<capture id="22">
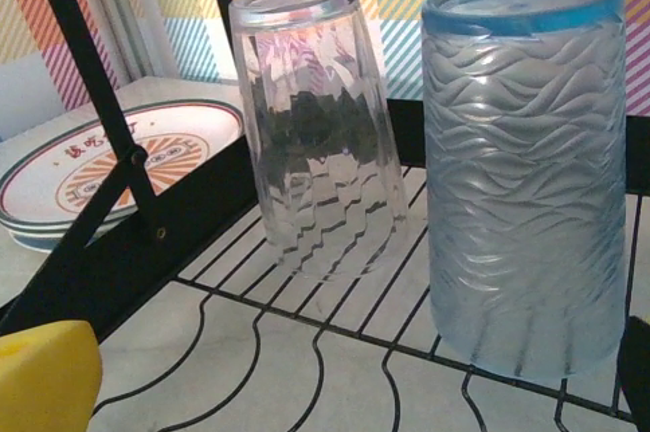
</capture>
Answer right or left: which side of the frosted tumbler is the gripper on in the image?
Left

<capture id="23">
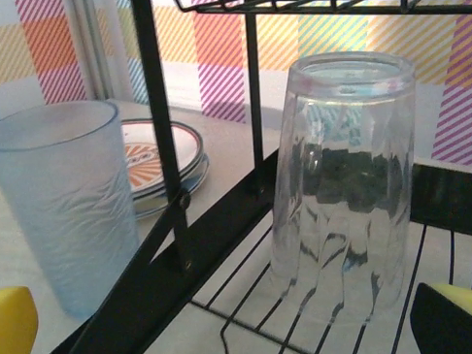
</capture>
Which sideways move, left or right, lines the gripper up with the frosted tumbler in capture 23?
Left

